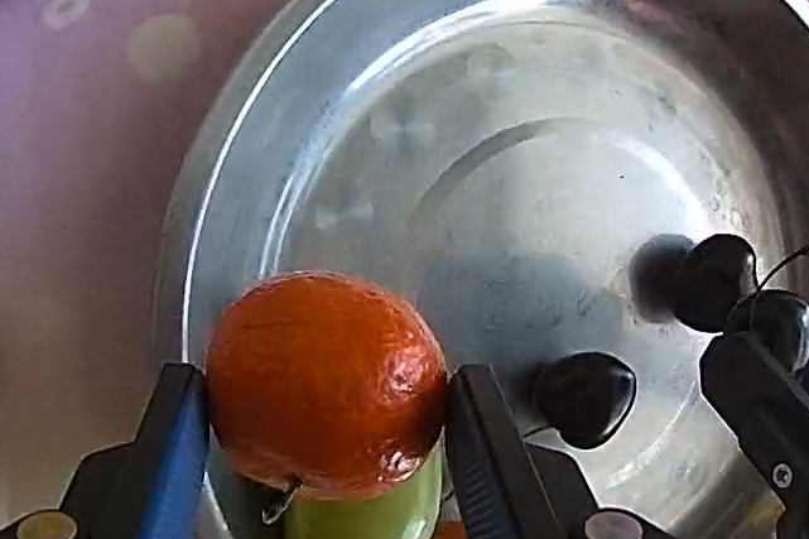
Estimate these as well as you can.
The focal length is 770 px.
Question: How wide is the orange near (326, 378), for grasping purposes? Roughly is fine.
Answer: about 0.04m

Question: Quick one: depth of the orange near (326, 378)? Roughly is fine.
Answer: about 0.11m

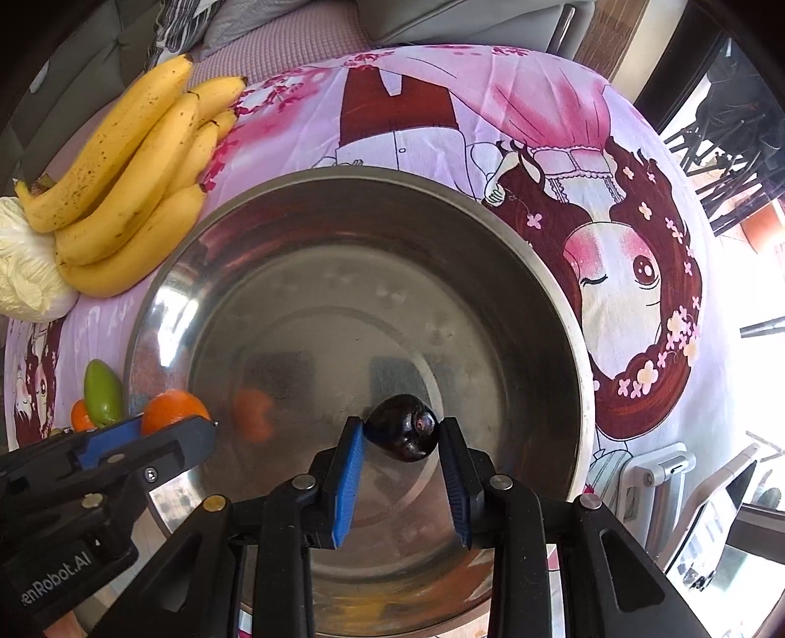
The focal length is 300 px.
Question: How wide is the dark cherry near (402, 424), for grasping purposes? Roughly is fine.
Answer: about 0.03m

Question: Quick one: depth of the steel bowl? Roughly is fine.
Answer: about 0.15m

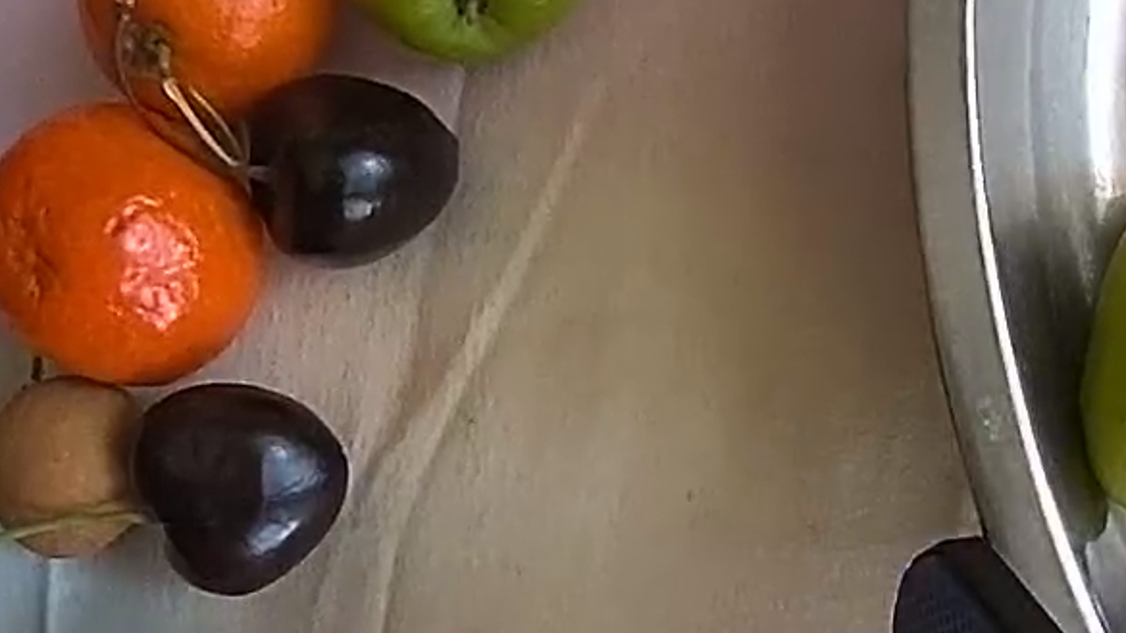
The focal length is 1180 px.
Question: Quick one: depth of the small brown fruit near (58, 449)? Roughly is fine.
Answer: about 0.16m

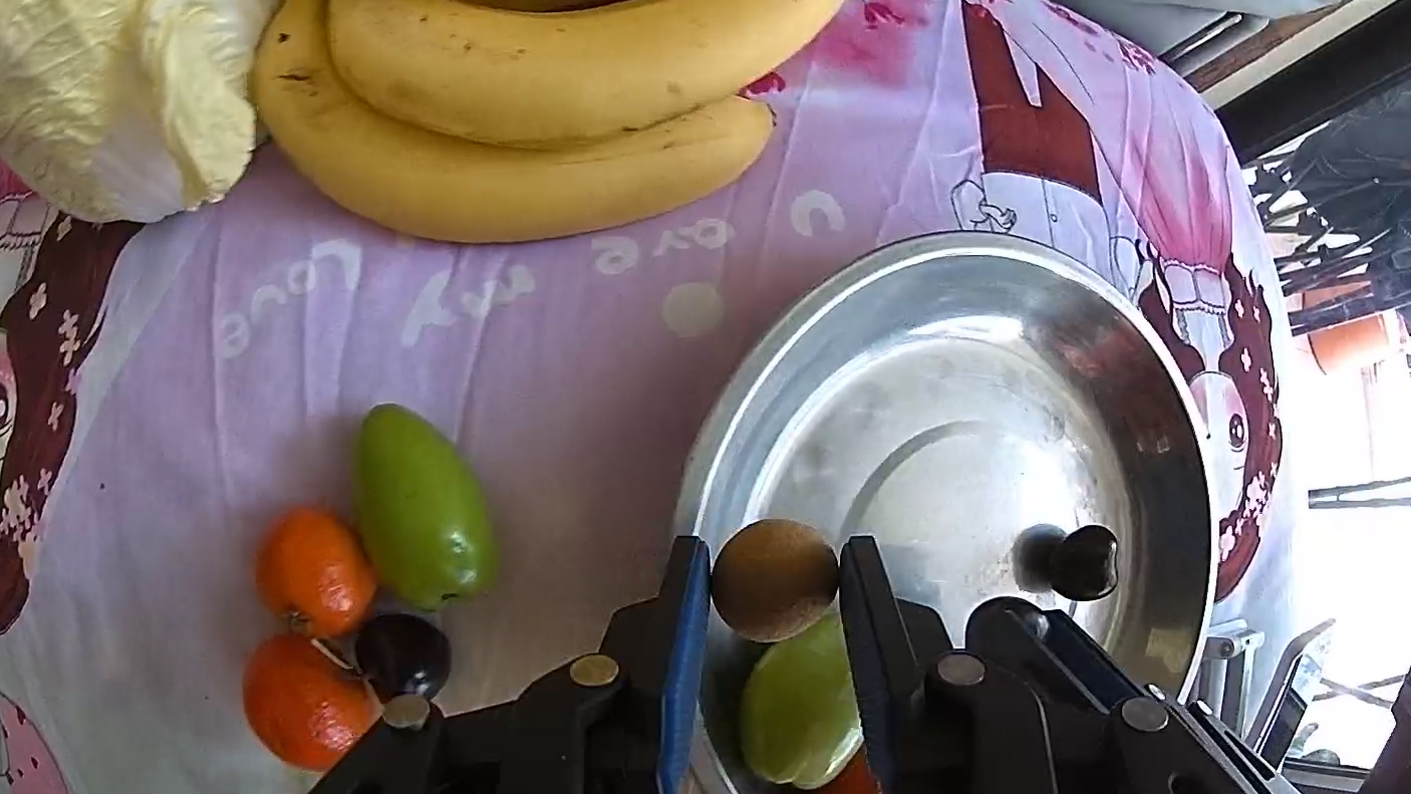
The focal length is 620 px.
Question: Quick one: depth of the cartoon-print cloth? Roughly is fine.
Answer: about 0.14m

